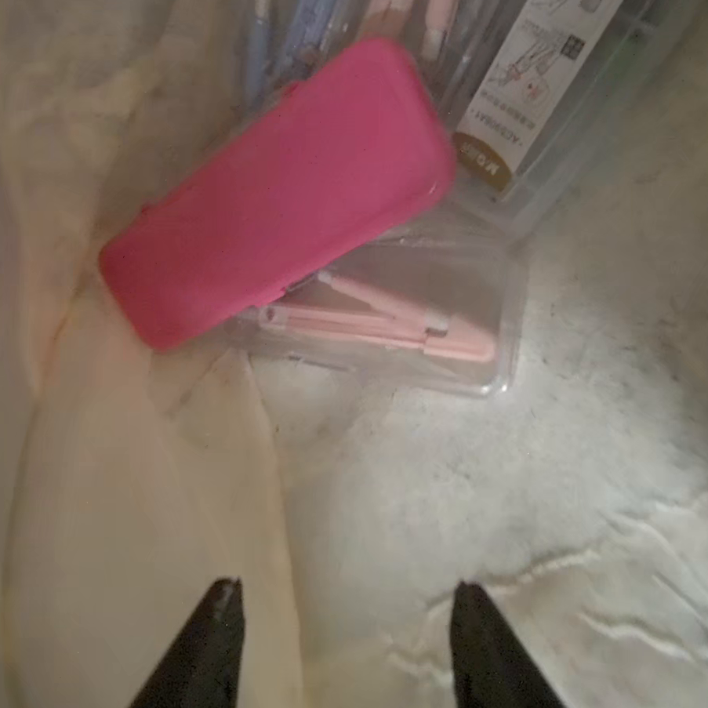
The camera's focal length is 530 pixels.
**Question:** Do you know how wide the pink case @ (341, 162) is (centimeters)? Number only.
**Answer:** 4.8

